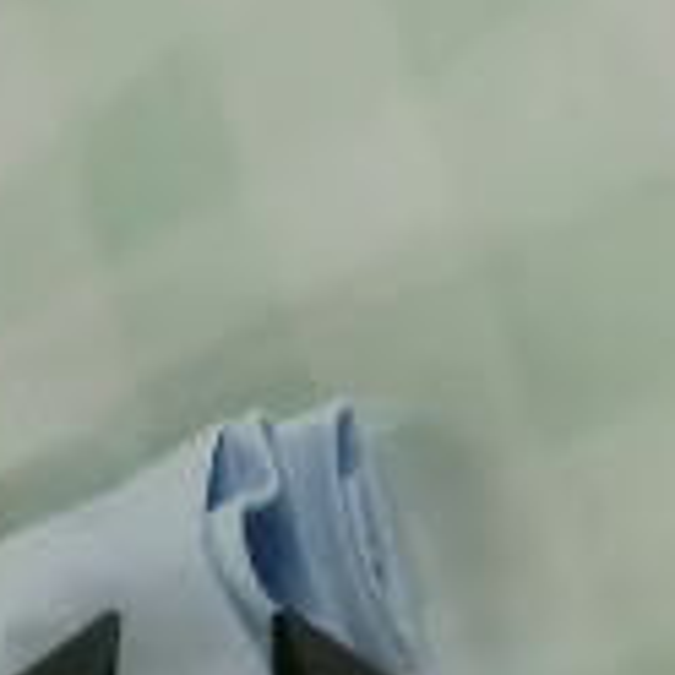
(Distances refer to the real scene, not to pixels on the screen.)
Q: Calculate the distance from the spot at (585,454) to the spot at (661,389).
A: 0.7 inches
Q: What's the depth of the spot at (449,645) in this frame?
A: 9.2 inches
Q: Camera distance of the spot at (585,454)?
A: 9.2 inches
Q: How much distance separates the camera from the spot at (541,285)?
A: 9.6 inches
